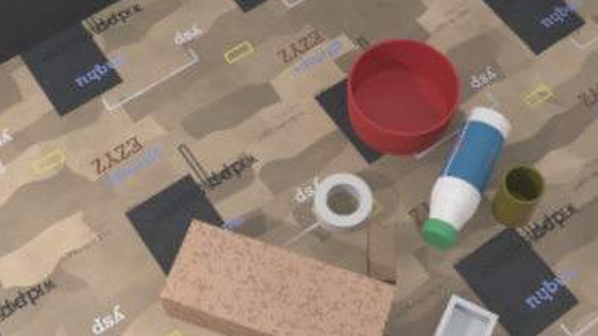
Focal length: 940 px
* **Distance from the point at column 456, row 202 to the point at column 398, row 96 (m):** 0.141
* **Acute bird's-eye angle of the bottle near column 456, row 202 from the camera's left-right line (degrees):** 64
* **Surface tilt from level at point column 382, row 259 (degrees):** 0
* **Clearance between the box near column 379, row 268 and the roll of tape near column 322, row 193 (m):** 0.006
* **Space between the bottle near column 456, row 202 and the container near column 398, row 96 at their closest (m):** 0.010
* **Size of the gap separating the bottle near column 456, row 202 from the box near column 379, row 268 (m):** 0.023
